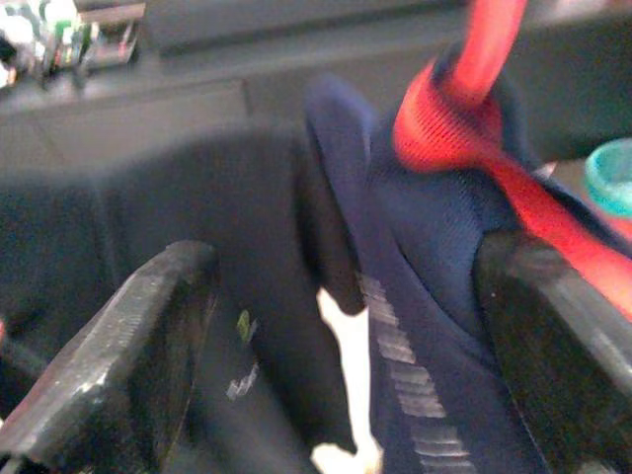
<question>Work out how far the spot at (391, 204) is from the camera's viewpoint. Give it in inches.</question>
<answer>Somewhere near 4.2 in.</answer>
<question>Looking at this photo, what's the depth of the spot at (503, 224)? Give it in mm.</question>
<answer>90 mm.</answer>
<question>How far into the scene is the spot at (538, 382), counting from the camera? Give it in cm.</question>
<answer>7.1 cm from the camera.</answer>
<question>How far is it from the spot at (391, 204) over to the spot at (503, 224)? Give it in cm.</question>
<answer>Around 2.9 cm.</answer>
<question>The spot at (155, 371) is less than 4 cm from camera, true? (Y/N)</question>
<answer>N.</answer>
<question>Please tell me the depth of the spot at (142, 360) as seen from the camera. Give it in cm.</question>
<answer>6.0 cm or so.</answer>
